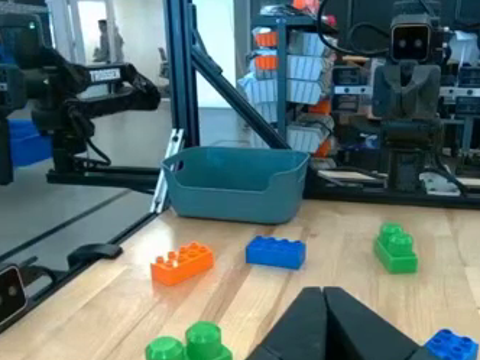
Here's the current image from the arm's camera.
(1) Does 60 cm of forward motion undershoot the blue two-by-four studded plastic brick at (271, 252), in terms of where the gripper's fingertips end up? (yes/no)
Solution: no
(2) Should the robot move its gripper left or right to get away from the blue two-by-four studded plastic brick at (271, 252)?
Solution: right
